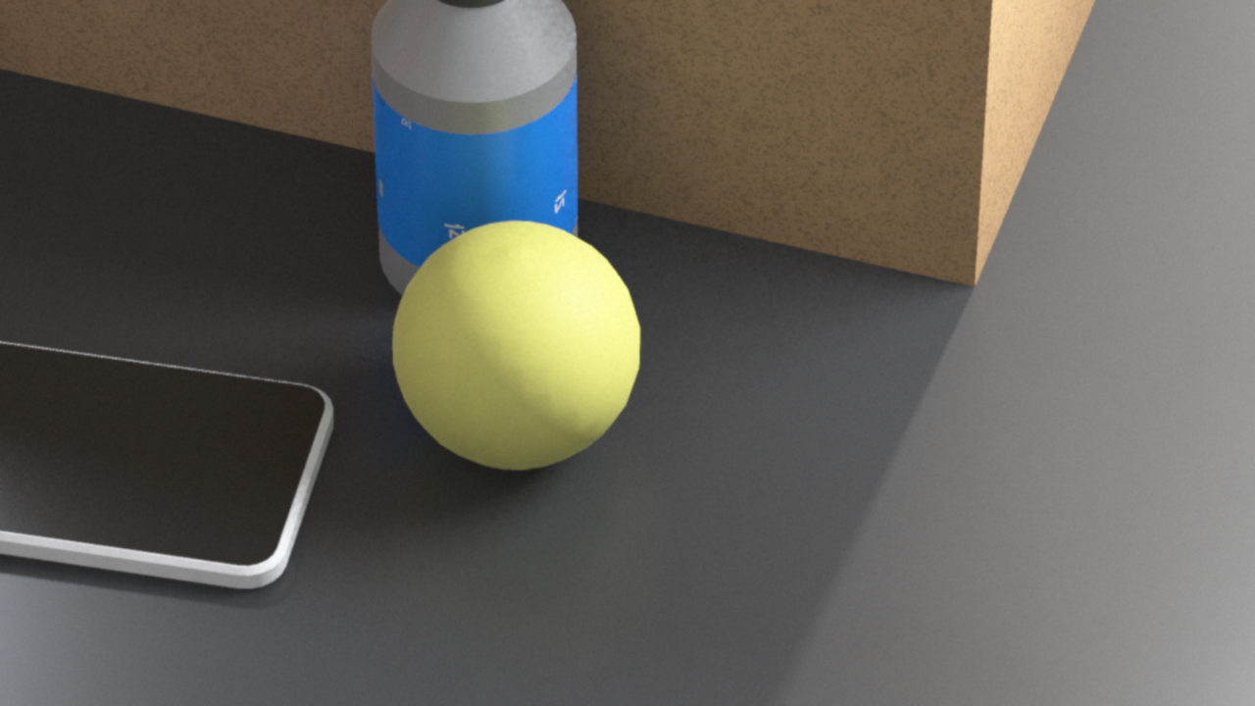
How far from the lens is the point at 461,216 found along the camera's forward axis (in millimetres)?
1499

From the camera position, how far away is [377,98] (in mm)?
1493

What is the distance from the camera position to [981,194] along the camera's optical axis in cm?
151.3

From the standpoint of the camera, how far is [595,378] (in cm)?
144.5

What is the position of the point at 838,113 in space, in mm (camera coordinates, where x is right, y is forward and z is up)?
(58, 1508, 66)

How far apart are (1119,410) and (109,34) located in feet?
1.033

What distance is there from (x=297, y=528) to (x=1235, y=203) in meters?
0.294

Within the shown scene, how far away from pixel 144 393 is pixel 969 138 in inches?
9.31

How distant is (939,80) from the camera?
1488 mm

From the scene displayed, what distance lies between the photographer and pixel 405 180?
149.9 centimetres

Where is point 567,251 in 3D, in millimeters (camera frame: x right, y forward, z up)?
(-16, 1452, 27)

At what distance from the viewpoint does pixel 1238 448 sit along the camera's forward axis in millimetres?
1489

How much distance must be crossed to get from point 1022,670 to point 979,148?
15.6cm

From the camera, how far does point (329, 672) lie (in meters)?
1.428

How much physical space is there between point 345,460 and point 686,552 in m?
0.099

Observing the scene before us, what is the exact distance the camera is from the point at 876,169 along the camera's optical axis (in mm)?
1517

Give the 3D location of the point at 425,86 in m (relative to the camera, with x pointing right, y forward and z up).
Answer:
(-0.055, 1.472, 0.072)

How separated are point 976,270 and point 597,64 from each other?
121 mm
